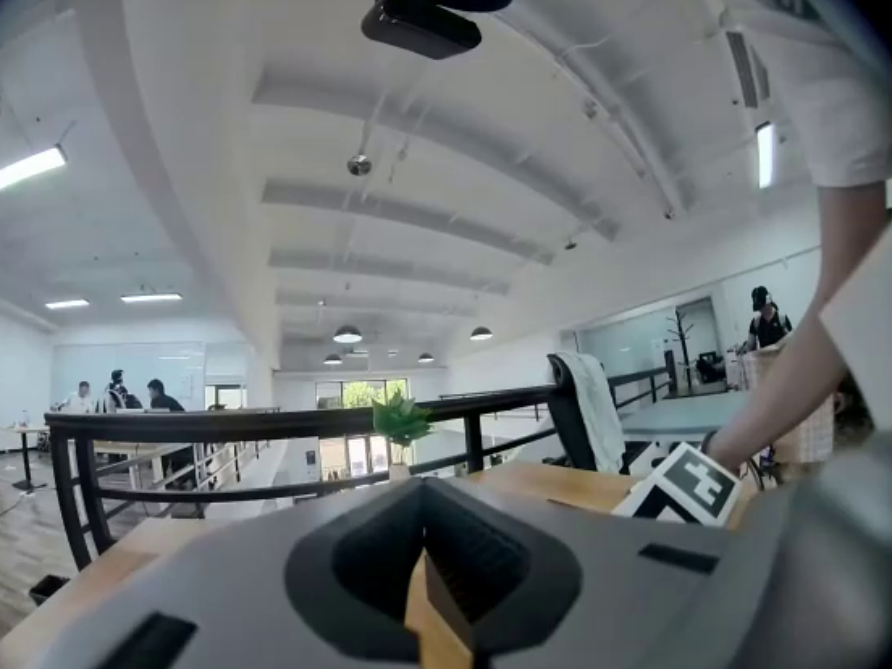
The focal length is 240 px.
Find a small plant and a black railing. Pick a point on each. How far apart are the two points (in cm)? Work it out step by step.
Small plant: pixel (403, 419), depth ≈ 48.9 cm
Black railing: pixel (225, 422), depth ≈ 58.7 cm
Offset in the image plane ≈ 53.3 cm
Depth offset = 58.7 - 48.9 = 9.8 cm
Distance = √(offset in the image plane² + depth offset²) = √(53.3² + 9.8²) = 54.2 cm
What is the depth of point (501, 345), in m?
6.200
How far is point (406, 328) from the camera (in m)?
6.984
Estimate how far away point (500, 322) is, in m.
6.314
